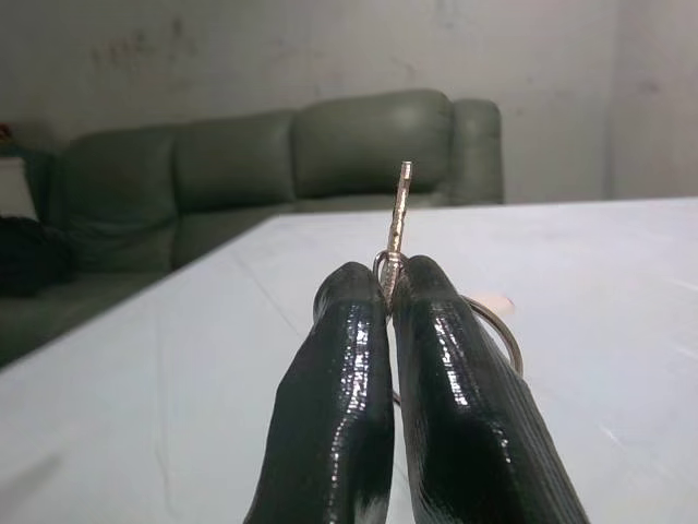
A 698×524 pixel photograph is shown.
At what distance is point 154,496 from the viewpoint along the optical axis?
8.46 inches

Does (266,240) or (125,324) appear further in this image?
(266,240)

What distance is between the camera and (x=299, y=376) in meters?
0.07

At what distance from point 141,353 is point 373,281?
12.86 inches

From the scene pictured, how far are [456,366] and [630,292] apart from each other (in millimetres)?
390

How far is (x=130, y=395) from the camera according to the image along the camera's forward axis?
300 mm

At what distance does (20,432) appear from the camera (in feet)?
0.89

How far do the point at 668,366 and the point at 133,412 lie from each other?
1.090 ft

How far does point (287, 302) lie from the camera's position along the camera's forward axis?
43.2 centimetres

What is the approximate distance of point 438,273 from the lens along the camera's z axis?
0.294 ft

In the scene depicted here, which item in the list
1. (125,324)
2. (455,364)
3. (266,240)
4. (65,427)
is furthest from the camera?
(266,240)

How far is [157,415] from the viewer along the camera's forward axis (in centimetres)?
27.5

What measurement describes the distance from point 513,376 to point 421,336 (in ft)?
0.05

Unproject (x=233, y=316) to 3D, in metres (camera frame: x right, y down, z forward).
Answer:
(-0.103, 0.055, 0.413)

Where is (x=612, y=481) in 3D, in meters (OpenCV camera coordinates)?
(0.115, 0.097, 0.190)

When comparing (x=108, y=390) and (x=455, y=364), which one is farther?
(x=108, y=390)

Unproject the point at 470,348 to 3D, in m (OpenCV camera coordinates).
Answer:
(0.019, 0.014, 0.066)

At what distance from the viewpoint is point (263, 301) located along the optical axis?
44.2cm

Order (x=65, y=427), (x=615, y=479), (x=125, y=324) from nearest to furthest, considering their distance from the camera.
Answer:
(x=615, y=479)
(x=65, y=427)
(x=125, y=324)

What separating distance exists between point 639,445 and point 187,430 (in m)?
0.24

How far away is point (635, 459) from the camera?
0.20m

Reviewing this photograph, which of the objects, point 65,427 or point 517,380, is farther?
point 65,427

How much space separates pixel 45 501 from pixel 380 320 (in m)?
0.24
